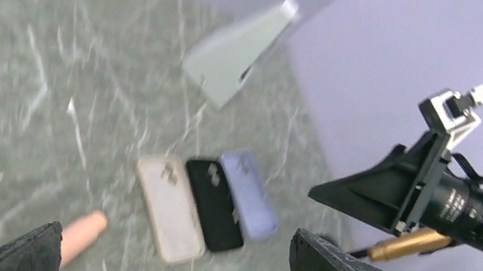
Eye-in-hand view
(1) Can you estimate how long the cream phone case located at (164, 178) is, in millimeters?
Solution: 155 mm.
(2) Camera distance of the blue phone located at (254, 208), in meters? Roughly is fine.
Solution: 0.66 m.
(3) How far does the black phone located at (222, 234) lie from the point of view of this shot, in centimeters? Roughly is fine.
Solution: 60 cm.
